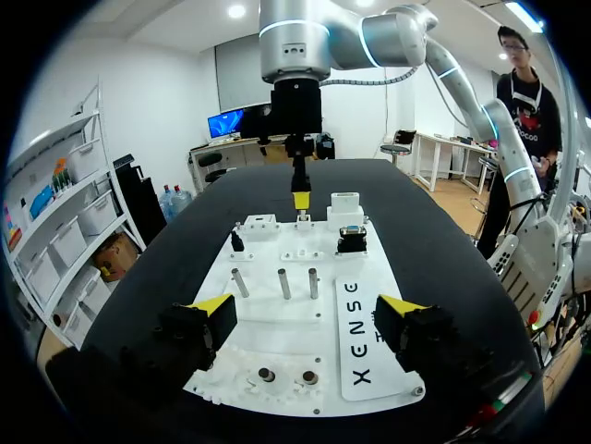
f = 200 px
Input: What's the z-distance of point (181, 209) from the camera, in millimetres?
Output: 1670
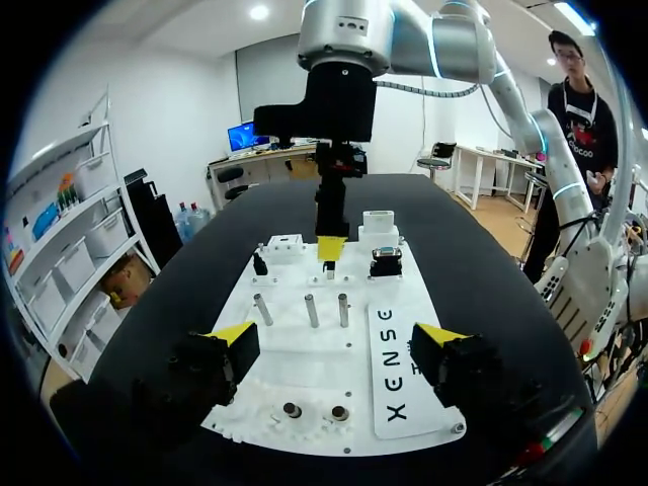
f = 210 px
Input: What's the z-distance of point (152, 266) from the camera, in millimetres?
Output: 1164
